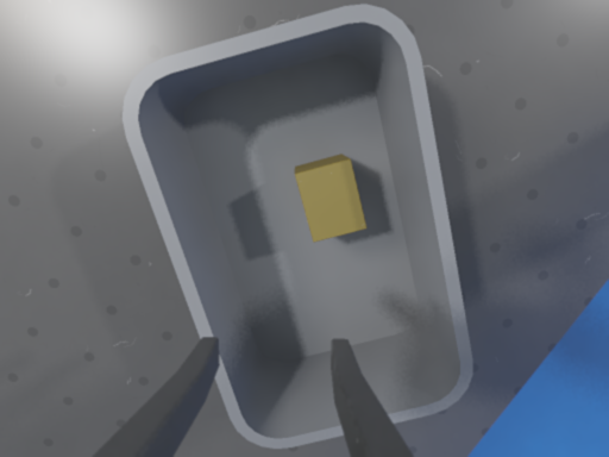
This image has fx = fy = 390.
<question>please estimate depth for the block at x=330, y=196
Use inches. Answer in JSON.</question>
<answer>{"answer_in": 9.2}</answer>
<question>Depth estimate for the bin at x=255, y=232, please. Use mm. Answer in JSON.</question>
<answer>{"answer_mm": 286}</answer>
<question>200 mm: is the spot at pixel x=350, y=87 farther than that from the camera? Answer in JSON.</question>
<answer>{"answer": true}</answer>
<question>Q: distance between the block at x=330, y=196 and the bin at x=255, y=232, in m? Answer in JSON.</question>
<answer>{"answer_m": 0.077}</answer>
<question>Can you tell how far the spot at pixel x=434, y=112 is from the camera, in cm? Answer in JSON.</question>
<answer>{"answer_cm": 27.0}</answer>
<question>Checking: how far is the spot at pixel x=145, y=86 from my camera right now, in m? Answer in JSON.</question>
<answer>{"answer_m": 0.184}</answer>
